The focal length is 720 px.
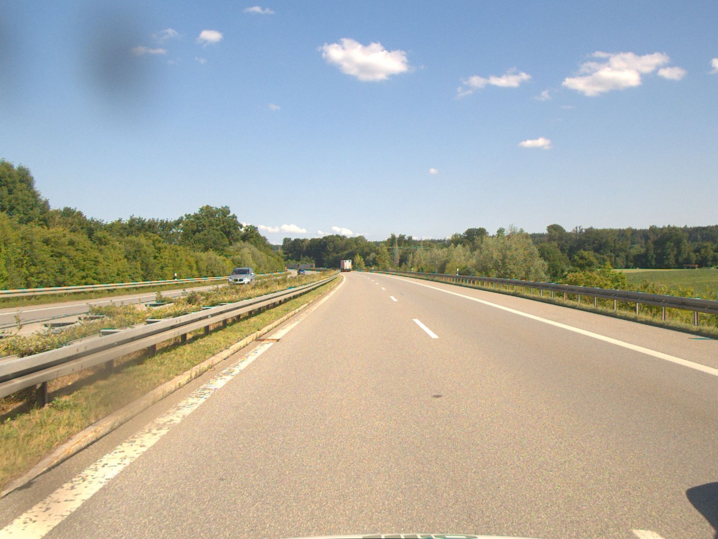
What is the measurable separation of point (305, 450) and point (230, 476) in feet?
2.79

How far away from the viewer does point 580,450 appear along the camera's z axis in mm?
6155

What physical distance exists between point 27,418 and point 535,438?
4830 millimetres

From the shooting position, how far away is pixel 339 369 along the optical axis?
440 inches

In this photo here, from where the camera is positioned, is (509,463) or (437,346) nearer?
(509,463)

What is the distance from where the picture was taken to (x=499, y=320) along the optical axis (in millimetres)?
20733

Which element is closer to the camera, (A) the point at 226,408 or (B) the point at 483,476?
(B) the point at 483,476

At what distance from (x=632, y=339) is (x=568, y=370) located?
493 centimetres

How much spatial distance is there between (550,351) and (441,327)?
560 cm

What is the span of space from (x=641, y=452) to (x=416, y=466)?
77.1 inches

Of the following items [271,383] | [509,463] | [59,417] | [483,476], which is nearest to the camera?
[483,476]

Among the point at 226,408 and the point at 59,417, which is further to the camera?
the point at 226,408

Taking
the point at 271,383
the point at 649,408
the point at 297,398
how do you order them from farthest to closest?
the point at 271,383 > the point at 297,398 > the point at 649,408

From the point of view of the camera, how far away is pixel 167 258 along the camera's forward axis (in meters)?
69.5

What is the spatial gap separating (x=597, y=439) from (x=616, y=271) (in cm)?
4363

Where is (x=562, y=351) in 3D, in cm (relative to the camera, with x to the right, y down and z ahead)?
(374, 144, 1324)

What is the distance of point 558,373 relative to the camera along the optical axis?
1072 centimetres

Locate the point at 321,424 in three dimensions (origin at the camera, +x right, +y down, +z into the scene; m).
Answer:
(-0.38, 1.47, 7.22)

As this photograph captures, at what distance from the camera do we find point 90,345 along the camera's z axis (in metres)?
9.44

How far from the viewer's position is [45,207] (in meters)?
68.4

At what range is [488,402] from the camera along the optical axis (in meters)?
8.27

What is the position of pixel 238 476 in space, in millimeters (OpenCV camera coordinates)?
(-915, 1492, 5528)

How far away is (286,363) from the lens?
1185 centimetres
